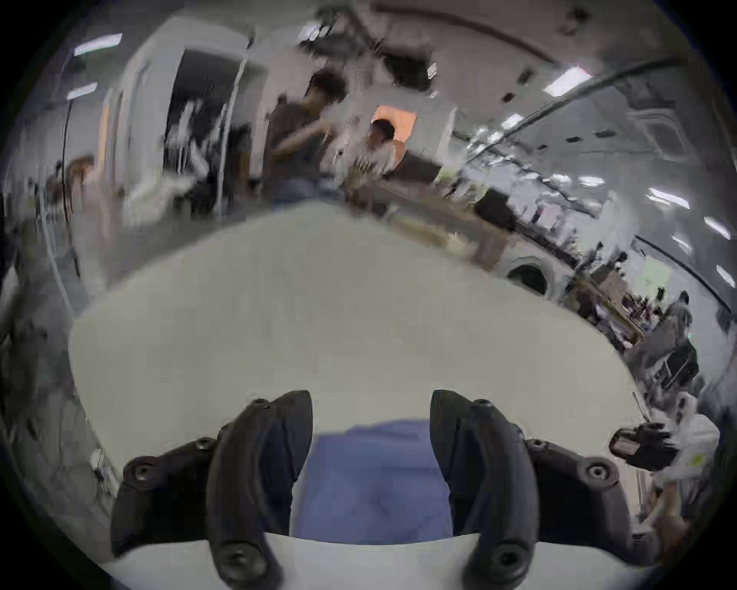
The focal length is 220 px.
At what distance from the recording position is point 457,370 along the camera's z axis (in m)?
0.352

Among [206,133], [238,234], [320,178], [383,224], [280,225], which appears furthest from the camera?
[206,133]

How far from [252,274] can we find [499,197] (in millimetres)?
1270

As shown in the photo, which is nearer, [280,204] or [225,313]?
[225,313]

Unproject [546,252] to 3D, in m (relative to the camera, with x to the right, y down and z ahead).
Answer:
(1.113, -0.273, 1.061)

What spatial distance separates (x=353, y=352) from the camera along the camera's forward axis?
0.333 meters

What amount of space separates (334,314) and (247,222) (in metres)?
0.493

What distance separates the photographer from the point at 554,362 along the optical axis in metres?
0.435

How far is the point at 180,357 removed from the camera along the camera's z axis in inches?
8.97

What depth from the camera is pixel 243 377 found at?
0.807 feet

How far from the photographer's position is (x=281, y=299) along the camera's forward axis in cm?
38.5

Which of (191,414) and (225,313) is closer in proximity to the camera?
(191,414)

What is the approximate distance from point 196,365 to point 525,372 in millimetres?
606

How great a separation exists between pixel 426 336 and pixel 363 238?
17.95 inches

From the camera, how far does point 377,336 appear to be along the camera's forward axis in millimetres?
374

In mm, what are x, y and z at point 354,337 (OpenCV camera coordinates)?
(-24, 69, 359)

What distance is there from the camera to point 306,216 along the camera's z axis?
2.562 feet

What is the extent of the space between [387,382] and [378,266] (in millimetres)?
350

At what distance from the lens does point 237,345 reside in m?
0.280

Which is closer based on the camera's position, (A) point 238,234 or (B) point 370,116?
(A) point 238,234

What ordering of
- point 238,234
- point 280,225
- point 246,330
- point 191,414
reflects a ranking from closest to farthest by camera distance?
point 191,414 → point 246,330 → point 238,234 → point 280,225

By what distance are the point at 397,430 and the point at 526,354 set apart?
1.313ft

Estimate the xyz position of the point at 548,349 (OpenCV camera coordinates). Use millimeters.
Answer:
(513, 155, 476)
